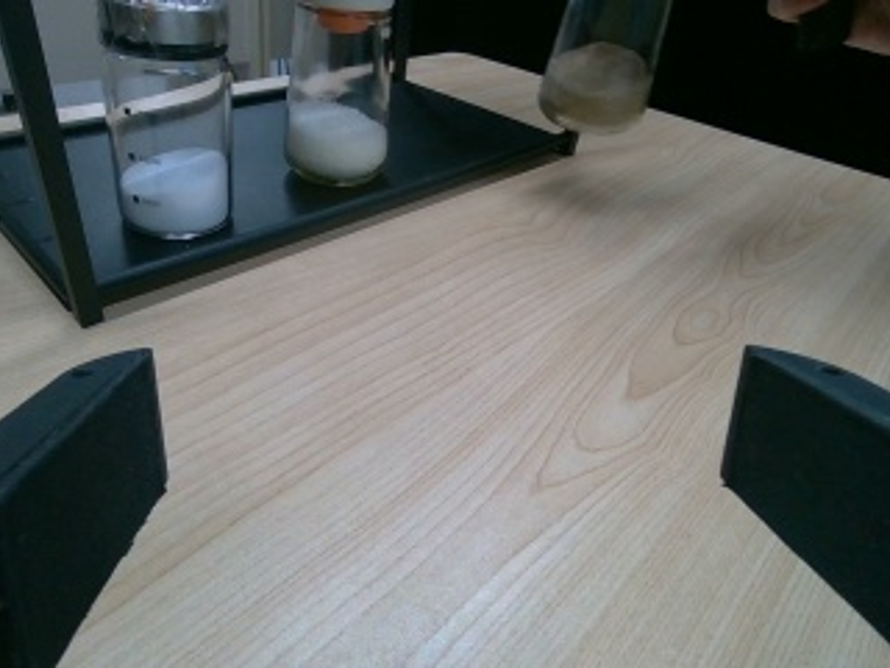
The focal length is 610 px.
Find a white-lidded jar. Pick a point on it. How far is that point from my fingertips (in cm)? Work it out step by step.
Where the fingertips would meet: at (429, 375), depth ≈ 11.4 cm
White-lidded jar: at (340, 73), depth ≈ 34.0 cm
Forward = object depth - fingertip depth = 34.0 - 11.4 = 22.6 cm
Right of the fingertips ≈ -3.1 cm
Down from the fingertips ≈ -15.5 cm
Straight-line distance = sqrt(forward^2 + right^2 + down^2) = sqrt(22.6^2 + (-3.1)^2 + (-15.5)^2) = 27.6 cm
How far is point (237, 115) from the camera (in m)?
0.459
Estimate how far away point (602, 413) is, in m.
0.243
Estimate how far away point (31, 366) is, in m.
0.236
